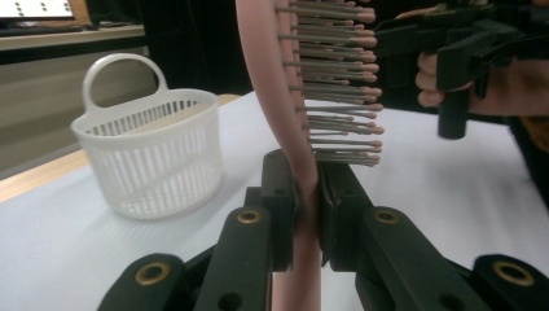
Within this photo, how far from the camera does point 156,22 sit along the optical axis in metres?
1.209

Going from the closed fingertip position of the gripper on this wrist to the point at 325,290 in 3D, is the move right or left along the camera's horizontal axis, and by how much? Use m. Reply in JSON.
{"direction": "right", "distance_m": 0.027}

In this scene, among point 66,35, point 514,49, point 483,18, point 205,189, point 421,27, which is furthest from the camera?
point 66,35

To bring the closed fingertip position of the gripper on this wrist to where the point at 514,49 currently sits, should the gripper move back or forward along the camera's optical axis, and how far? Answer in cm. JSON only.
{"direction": "forward", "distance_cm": 4.6}

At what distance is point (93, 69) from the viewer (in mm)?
252

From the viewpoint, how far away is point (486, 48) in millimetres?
155

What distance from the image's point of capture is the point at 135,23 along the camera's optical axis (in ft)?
5.266

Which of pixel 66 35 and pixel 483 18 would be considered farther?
pixel 66 35

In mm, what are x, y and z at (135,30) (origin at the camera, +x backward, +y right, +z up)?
(-1324, -664, 594)

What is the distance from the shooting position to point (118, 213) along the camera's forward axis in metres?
0.273

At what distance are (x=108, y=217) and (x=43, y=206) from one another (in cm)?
7.5

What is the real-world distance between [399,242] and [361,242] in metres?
0.013

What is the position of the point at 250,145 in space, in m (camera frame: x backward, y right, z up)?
(-0.410, -0.036, 0.014)

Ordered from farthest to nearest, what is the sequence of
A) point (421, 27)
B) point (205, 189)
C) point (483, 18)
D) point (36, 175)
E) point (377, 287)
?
point (36, 175), point (205, 189), point (421, 27), point (483, 18), point (377, 287)

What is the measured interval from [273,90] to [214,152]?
0.232 m

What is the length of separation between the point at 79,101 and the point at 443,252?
61.66 inches

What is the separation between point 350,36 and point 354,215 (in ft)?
0.168

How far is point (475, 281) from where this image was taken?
2.22 inches

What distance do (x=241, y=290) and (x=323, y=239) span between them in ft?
0.133

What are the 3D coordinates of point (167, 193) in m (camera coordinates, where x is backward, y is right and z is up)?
(-0.257, -0.098, -0.035)

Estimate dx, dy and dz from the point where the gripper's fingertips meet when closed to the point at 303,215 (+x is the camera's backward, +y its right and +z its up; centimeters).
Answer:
(2.6, -0.1, -1.1)

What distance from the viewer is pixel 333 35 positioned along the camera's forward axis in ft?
0.265

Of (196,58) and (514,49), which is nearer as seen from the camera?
(514,49)

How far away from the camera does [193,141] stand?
25.9 centimetres

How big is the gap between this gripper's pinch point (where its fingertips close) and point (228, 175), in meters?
0.237

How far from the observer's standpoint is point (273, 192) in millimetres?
79

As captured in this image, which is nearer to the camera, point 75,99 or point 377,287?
point 377,287
